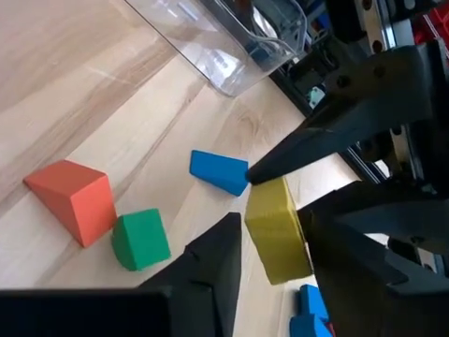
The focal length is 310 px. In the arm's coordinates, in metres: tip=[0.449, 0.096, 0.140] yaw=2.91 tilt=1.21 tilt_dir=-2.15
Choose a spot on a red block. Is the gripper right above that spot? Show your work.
Red block: pixel (69, 186)
Going straight down, the gripper lands at: (106, 311)
Gap right in the image ≈ -0.053 m
Gap up in the image ≈ 0.058 m
Image right, in the arm's axes = (cos(yaw), sin(yaw)) = (cos(2.91), sin(2.91)) = (-0.973, 0.230)
Image up, in the arm's axes = (-sin(yaw), cos(yaw)) = (-0.230, -0.973)
Move = gap right × image right + gap up × image up = -0.053 × (-0.973, 0.230) + 0.058 × (-0.230, -0.973) = (0.038, -0.069) m
Goal = tip + move = (0.449, 0.096) + (0.038, -0.069) = (0.487, 0.027) m
Distance to move = √(0.038² + (-0.069)²) = 0.079 m
Lined up (within 0.02 m)? 0.079 ≥ 0.02, so no
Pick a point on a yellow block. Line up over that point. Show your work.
Yellow block: pixel (271, 213)
Going straight down, the gripper lands at: (106, 311)
Gap right in the image ≈ -0.011 m (as if seen from straight overhead; perspective puts the point's pixel right of the landing spot)
Gap up in the image ≈ -0.006 m (as if seen from straight overhead; perspective puts the point's pixel above the landing spot)
Image right, in the arm's axes = (cos(yaw), sin(yaw)) = (cos(2.91), sin(2.91)) = (-0.973, 0.230)
Image up, in the arm's axes = (-sin(yaw), cos(yaw)) = (-0.230, -0.973)
Move = gap right × image right + gap up × image up = -0.011 × (-0.973, 0.230) + (-0.006) × (-0.230, -0.973) = (0.012, 0.003) m
Goal = tip + move = (0.449, 0.096) + (0.012, 0.003) = (0.461, 0.099) m
Distance to move = √(0.012² + 0.003²) = 0.012 m
Lined up to begin with (within 0.02 m)? 0.012 < 0.02, so yes
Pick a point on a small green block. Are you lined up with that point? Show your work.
Small green block: pixel (140, 242)
Going straight down, the gripper lands at: (106, 311)
Gap right in the image ≈ 0.002 m
Gap up in the image ≈ 0.040 m
Image right, in the arm's axes = (cos(yaw), sin(yaw)) = (cos(2.91), sin(2.91)) = (-0.973, 0.230)
Image up, in the arm's axes = (-sin(yaw), cos(yaw)) = (-0.230, -0.973)
Move = gap right × image right + gap up × image up = 0.002 × (-0.973, 0.230) + 0.040 × (-0.230, -0.973) = (-0.011, -0.038) m
Goal = tip + move = (0.449, 0.096) + (-0.011, -0.038) = (0.438, 0.058) m
Distance to move = √((-0.011)² + (-0.038)²) = 0.040 m
Lined up (within 0.02 m)? 0.040 ≥ 0.02, so no
